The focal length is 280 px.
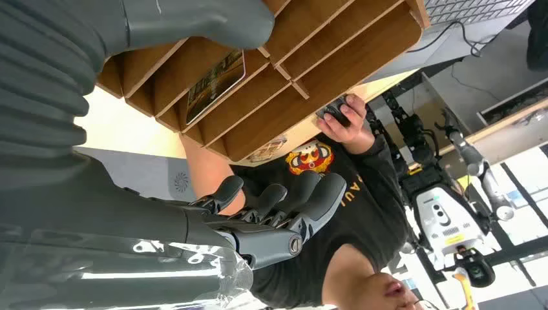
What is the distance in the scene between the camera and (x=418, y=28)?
18.1 cm

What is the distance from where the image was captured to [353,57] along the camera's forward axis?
0.662ft

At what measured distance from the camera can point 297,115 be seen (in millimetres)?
225

